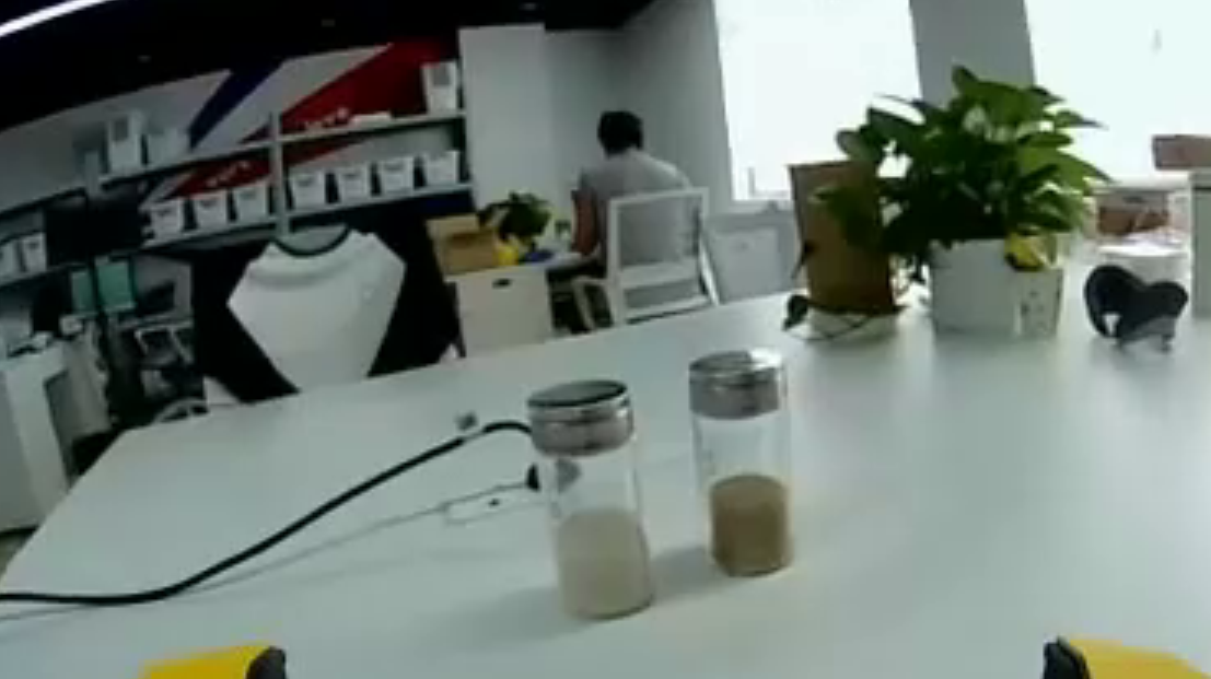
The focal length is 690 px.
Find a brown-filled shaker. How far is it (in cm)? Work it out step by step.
Position in the image: (743, 460)
Opposite edges: (695, 466), (790, 459)
Apparent size = √((790 - 695)² + (466 - 459)²) = 95 px
Actual size ≈ 5.4 cm
Depth = focal length · actual size / apparent size = 690 · 5.4 / 95 = 39.2 cm
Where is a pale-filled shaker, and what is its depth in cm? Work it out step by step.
Position in the image: (589, 503)
Opposite edges: (548, 504), (639, 493)
Apparent size = √((639 - 548)² + (504 - 493)²) = 92 px
Actual size ≈ 4.7 cm
Depth = focal length · actual size / apparent size = 690 · 4.7 / 92 = 35.2 cm
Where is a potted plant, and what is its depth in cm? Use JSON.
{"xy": [979, 195], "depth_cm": 83.6}
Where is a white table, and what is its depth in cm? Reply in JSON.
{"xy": [913, 654], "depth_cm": 29.4}
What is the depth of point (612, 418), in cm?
33.7
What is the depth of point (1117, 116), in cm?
200.5
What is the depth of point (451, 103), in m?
4.653
